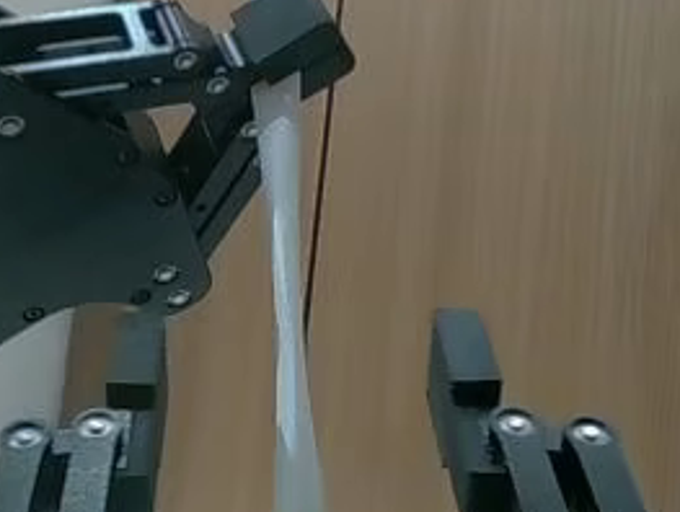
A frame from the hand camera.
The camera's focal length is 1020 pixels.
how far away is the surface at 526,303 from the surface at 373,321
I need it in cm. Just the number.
11.3
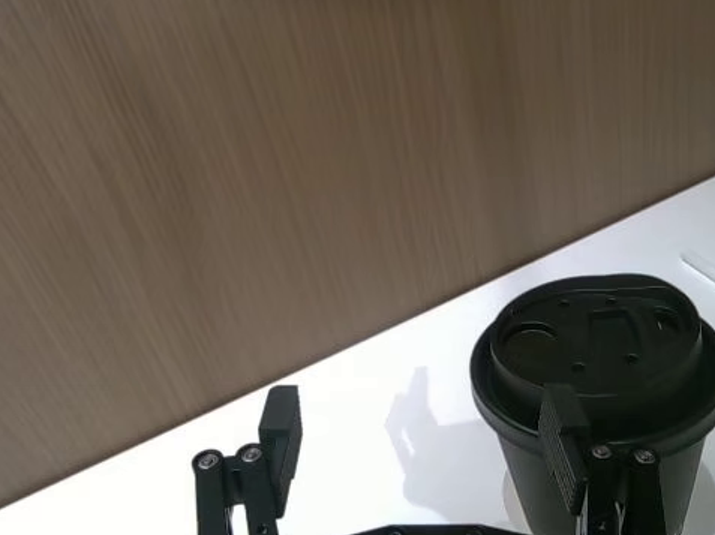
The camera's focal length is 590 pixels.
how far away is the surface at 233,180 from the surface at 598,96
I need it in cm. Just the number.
27.2
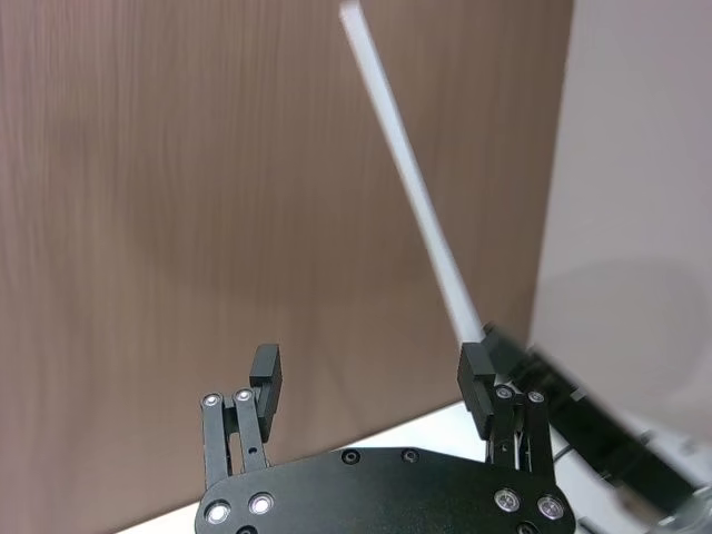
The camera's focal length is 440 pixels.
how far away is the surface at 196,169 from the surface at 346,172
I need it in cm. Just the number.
13.4
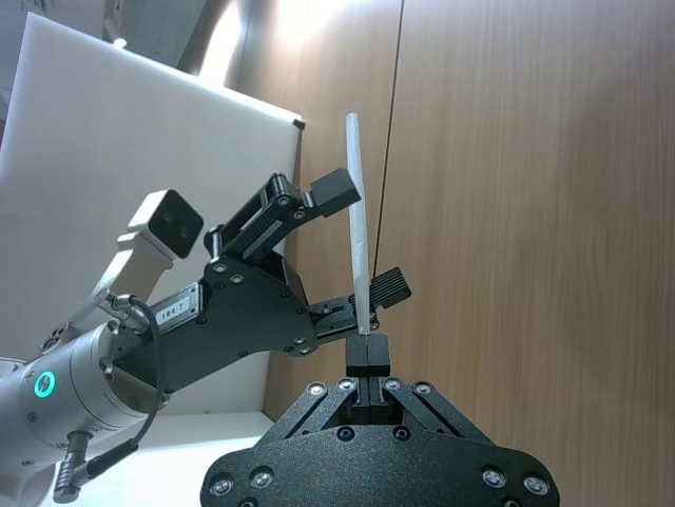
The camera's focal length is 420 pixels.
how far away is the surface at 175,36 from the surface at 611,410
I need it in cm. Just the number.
294.9
